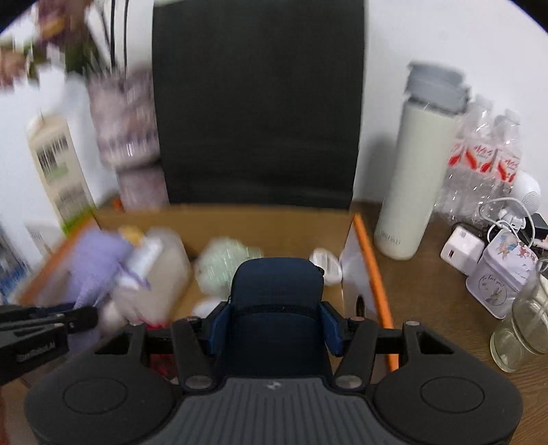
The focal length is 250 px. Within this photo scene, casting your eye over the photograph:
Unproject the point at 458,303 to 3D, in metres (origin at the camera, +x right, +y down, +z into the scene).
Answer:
(0.213, 0.067, 0.237)

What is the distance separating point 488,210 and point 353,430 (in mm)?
448

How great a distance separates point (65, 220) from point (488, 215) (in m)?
0.69

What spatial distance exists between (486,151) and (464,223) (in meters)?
0.13

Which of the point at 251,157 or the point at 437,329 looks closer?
the point at 437,329

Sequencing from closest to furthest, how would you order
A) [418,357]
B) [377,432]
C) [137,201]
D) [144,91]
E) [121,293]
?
[377,432], [418,357], [121,293], [144,91], [137,201]

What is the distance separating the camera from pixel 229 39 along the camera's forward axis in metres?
0.20

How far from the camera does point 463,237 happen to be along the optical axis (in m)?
0.29

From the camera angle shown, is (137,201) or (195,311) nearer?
(195,311)

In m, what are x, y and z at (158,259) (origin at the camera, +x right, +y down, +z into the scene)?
(-0.104, 0.012, 0.209)

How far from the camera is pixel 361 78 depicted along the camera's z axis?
0.20 metres

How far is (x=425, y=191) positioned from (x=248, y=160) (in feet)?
0.67

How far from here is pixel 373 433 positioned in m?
0.04

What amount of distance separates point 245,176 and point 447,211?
324mm

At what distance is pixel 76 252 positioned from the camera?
209 mm

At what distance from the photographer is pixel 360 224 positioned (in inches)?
9.13

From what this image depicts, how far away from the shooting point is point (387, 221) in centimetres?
28.0

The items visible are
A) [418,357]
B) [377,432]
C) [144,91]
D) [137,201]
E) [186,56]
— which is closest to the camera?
[377,432]

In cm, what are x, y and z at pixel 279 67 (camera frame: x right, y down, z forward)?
(0.3, -18.2, 21.3)

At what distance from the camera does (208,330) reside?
0.10m

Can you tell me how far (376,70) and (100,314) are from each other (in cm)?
43.0

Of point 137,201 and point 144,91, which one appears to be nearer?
point 144,91

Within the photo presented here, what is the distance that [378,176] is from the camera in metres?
0.38
